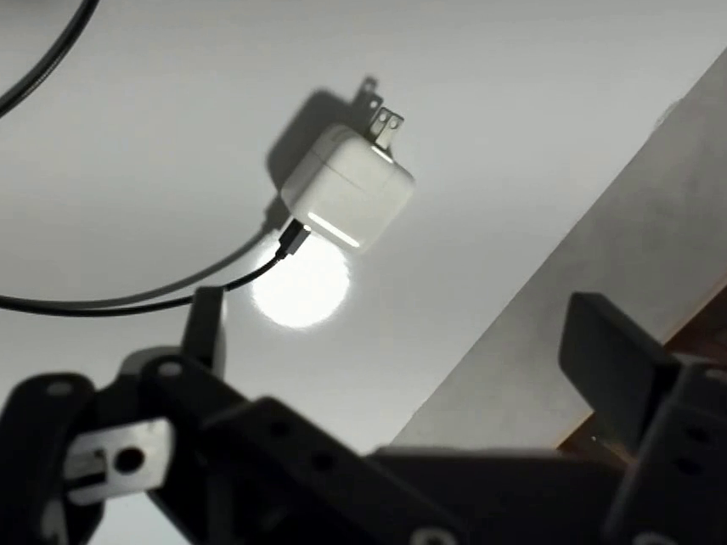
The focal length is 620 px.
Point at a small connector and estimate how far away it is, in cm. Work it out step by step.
Position in the image: (294, 236)
Edges: (277, 257), (303, 224)
Size in the image = √((303 - 277)² + (257 - 224)²) = 42 px
Physical size ≈ 2.0 cm
Depth = focal length × physical size / size in the image = 620 × 2.0 / 42 = 29.5 cm
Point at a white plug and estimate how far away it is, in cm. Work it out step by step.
Position in the image: (346, 191)
Edges: (315, 232), (402, 118)
Size in the image = √((402 - 315)² + (232 - 118)²) = 143 px
Physical size ≈ 6.5 cm
Depth = focal length × physical size / size in the image = 620 × 6.5 / 143 = 28.2 cm
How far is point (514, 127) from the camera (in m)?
0.31
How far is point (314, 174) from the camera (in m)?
0.27
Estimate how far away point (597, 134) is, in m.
0.32
